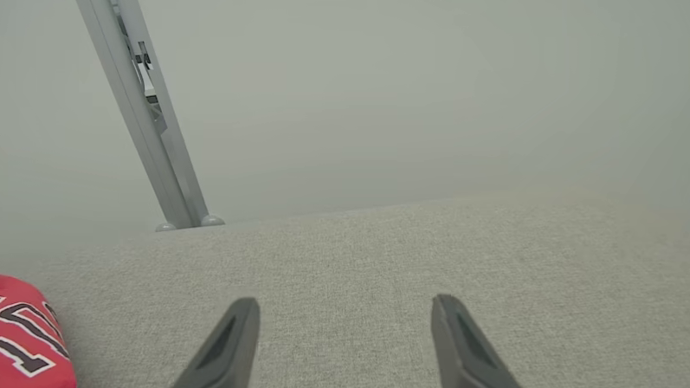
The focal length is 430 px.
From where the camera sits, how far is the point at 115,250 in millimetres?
377

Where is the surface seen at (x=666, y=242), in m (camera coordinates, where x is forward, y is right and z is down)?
(0.302, 0.230, 0.034)

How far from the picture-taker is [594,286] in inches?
10.19

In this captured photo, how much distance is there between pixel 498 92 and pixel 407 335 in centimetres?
47.9

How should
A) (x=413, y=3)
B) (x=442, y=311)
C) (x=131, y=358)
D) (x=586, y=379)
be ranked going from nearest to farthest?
(x=442, y=311), (x=586, y=379), (x=131, y=358), (x=413, y=3)

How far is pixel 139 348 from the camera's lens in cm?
23.7

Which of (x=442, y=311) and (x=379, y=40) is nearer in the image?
(x=442, y=311)

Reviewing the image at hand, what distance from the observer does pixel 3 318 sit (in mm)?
200

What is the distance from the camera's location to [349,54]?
604 millimetres

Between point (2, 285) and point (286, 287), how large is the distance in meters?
0.173

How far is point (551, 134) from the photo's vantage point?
25.34 inches

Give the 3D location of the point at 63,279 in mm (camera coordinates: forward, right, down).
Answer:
(330, -226, 67)

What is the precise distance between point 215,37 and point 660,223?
1.776ft

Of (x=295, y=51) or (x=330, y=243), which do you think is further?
(x=295, y=51)

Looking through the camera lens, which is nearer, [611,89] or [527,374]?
[527,374]

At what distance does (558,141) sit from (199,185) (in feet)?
1.802

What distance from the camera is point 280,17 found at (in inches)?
23.08

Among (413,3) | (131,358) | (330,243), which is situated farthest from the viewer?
(413,3)

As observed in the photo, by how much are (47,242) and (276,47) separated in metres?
0.509

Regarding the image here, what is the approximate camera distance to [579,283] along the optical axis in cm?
26.1

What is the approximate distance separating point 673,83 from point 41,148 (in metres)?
0.903

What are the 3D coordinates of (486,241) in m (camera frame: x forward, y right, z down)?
(0.321, 0.106, 0.036)

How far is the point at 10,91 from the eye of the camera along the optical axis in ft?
1.999
